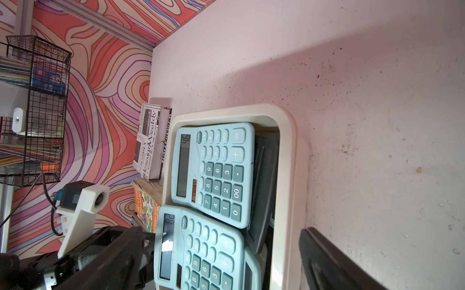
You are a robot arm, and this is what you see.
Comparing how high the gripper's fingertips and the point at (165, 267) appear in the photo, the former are higher.
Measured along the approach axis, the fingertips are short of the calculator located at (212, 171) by 13 cm.
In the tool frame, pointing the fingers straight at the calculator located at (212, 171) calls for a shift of 2 cm left and 5 cm down.
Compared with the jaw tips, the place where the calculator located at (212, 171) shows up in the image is higher.
